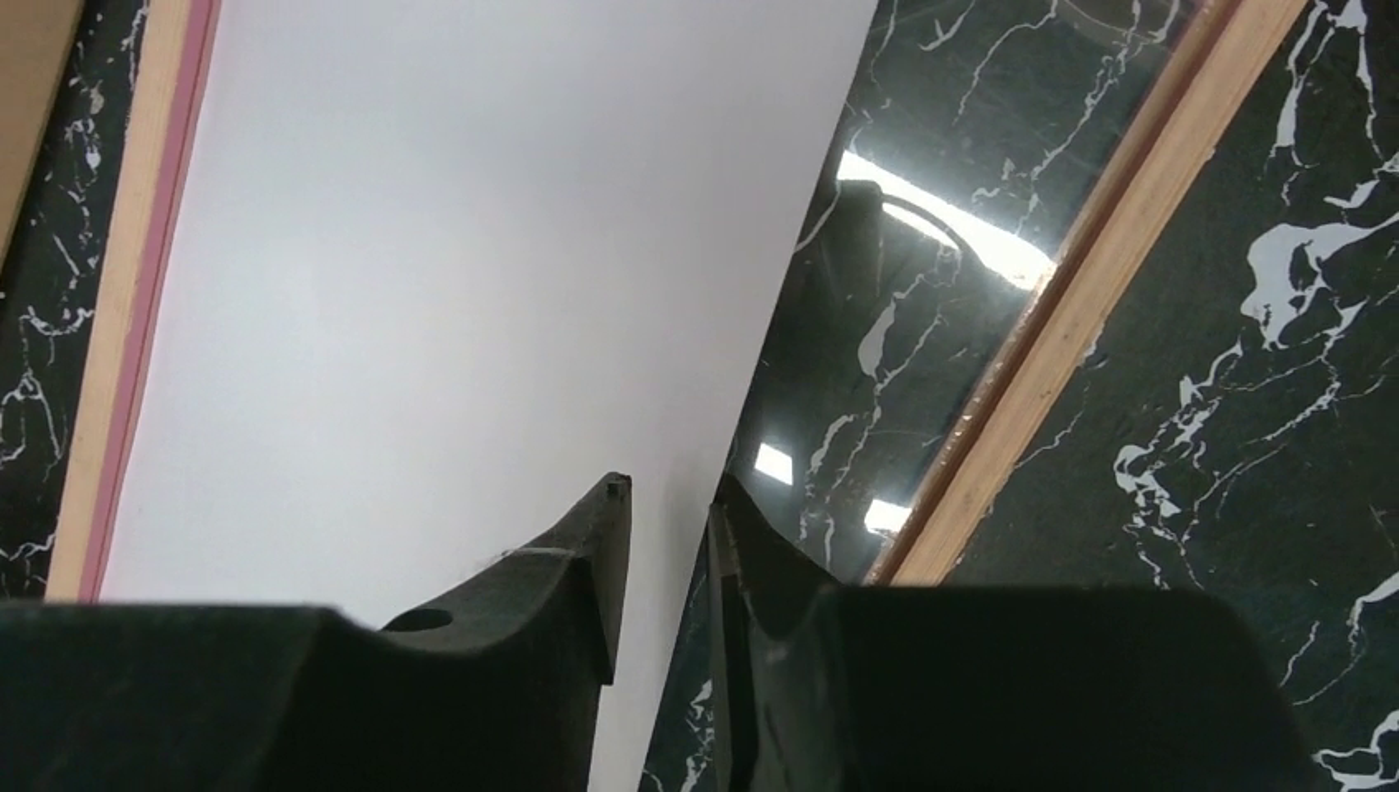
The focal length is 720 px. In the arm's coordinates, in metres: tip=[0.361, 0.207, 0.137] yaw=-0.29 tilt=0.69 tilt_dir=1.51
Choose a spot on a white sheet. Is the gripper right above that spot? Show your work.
White sheet: pixel (502, 180)
Spot straight below the gripper: (736, 383)
Error right in the picture ≈ -0.086 m
Error up in the picture ≈ 0.074 m
Picture right, in the arm's axes = (cos(yaw), sin(yaw)) = (cos(-0.29), sin(-0.29)) = (0.958, -0.286)
Picture up, in the arm's axes = (-sin(yaw), cos(yaw)) = (0.286, 0.958)
Move = error right · picture right + error up · picture up = -0.086 · (0.958, -0.286) + 0.074 · (0.286, 0.958) = (-0.061, 0.095) m
Goal = tip + move = (0.361, 0.207) + (-0.061, 0.095) = (0.300, 0.302) m
Distance to move = √((-0.061)² + 0.095²) = 0.113 m
Lined up (within 0.02 m)? 0.113 ≥ 0.02, so no
